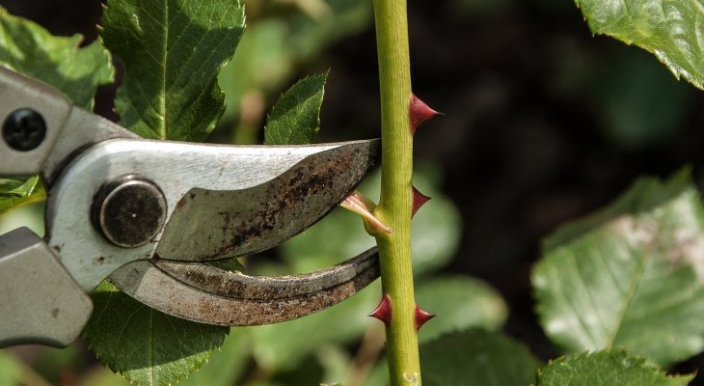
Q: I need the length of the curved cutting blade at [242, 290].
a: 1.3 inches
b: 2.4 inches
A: b
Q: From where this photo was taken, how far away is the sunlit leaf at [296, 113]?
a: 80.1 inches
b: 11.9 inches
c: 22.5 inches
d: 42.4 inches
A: b
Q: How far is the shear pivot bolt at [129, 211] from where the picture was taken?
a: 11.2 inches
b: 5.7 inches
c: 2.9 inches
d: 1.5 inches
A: a
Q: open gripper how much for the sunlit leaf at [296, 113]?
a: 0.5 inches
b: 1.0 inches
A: a
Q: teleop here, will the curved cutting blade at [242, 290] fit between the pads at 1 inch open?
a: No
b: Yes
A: b
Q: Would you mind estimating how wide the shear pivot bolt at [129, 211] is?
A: 0.6 inches
